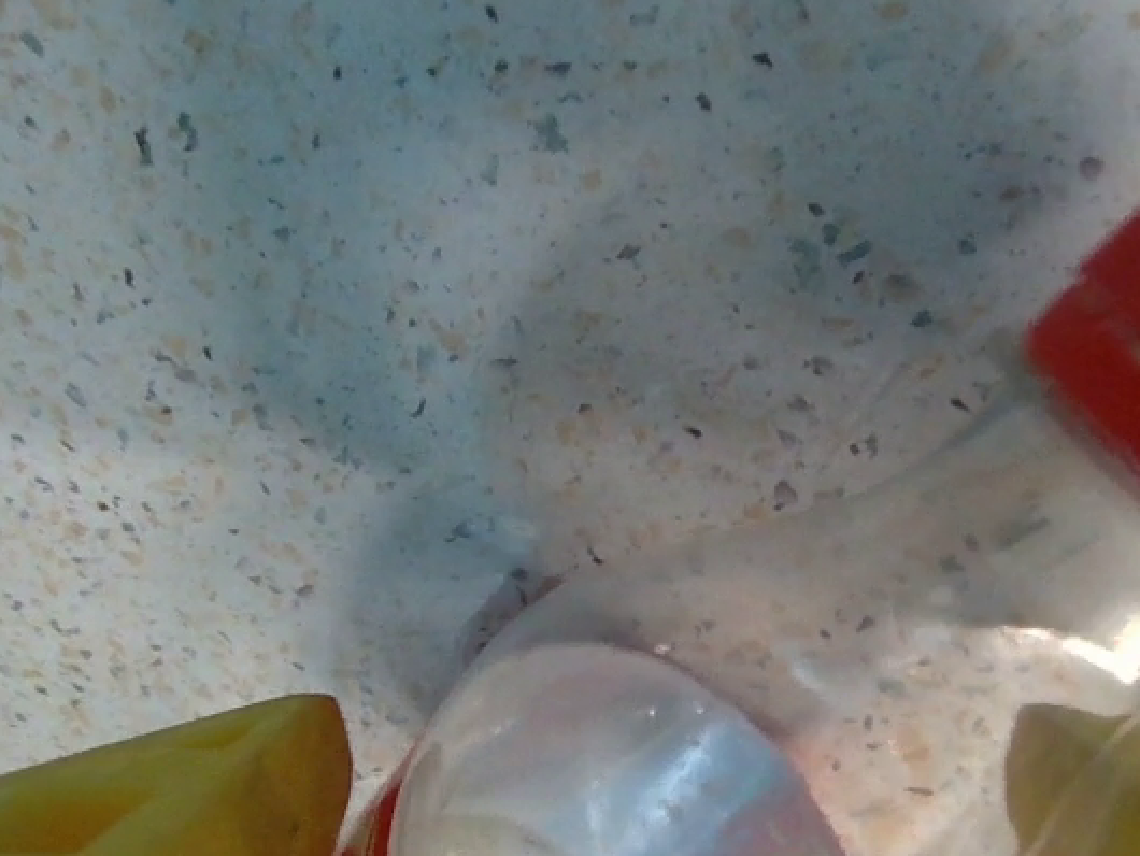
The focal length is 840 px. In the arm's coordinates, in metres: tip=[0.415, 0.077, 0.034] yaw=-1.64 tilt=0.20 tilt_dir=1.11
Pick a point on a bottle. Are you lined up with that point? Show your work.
Bottle: at (603, 829)
Where the gripper would land: (709, 631)
Error right in the image ≈ -0.011 m
Error up in the image ≈ -0.020 m
Image right, in the arm's axes = (cos(yaw), sin(yaw)) = (cos(-1.64), sin(-1.64)) = (-0.069, -0.998)
Image up, in the arm's axes = (-sin(yaw), cos(yaw)) = (0.998, -0.069)
Move = error right × image right + error up × image up = -0.011 × (-0.069, -0.998) + (-0.020) × (0.998, -0.069) = (-0.019, 0.012) m
New position = tip + move = (0.415, 0.077) + (-0.019, 0.012) = (0.396, 0.089) m
Distance to move = √((-0.019)² + 0.012²) = 0.022 m
Lined up (within 0.02 m)? 0.022 ≥ 0.02, so no
